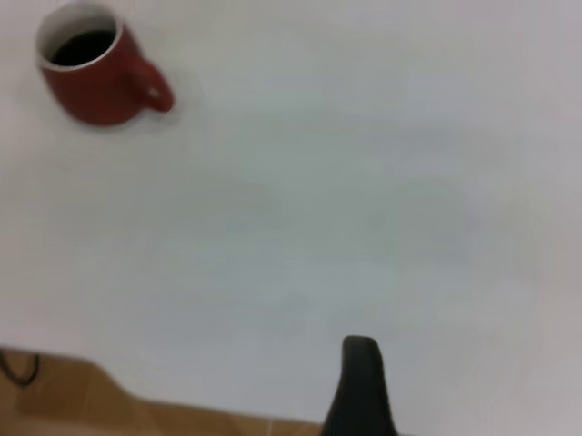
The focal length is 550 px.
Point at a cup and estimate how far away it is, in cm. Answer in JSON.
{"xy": [95, 76], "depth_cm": 49.5}
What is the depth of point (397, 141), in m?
0.55
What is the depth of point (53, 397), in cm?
108.9
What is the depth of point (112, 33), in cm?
53.0
